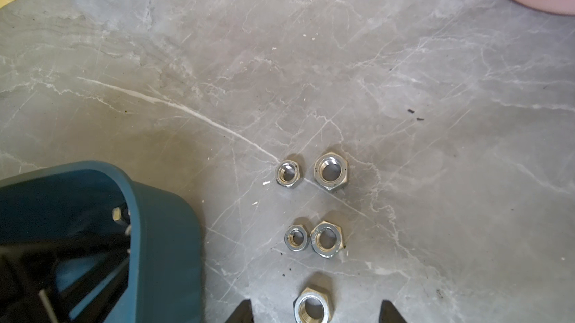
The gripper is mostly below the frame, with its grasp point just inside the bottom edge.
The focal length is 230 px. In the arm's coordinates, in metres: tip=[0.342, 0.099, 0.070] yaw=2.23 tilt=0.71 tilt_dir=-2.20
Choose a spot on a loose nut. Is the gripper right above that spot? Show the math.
Loose nut: at (313, 312)
Where the gripper would land: (335, 282)
Error right in the picture ≈ -0.016 m
Error up in the picture ≈ -0.017 m
Picture right, in the arm's axes = (cos(yaw), sin(yaw)) = (cos(2.23), sin(2.23)) = (-0.612, 0.790)
Picture up, in the arm's axes = (-sin(yaw), cos(yaw)) = (-0.790, -0.612)
Move = error right · picture right + error up · picture up = -0.016 · (-0.612, 0.790) + (-0.017) · (-0.790, -0.612) = (0.023, -0.002) m
Goal = tip + move = (0.342, 0.099) + (0.023, -0.002) = (0.365, 0.097) m
Length of the move = √(0.023² + (-0.002)²) = 0.023 m
Lined up (within 0.02 m)? 0.023 ≥ 0.02, so no
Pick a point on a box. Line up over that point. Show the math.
Box: at (163, 241)
Where the gripper would land: (335, 282)
Error right in the picture ≈ -0.097 m
Error up in the picture ≈ 0.026 m
Picture right, in the arm's axes = (cos(yaw), sin(yaw)) = (cos(2.23), sin(2.23)) = (-0.612, 0.790)
Picture up, in the arm's axes = (-sin(yaw), cos(yaw)) = (-0.790, -0.612)
Move = error right · picture right + error up · picture up = -0.097 · (-0.612, 0.790) + 0.026 · (-0.790, -0.612) = (0.039, -0.093) m
Goal = tip + move = (0.342, 0.099) + (0.039, -0.093) = (0.381, 0.006) m
Length of the move = √(0.039² + (-0.093)²) = 0.101 m
Lined up before moving (within 0.02 m)? 0.101 ≥ 0.02, so no
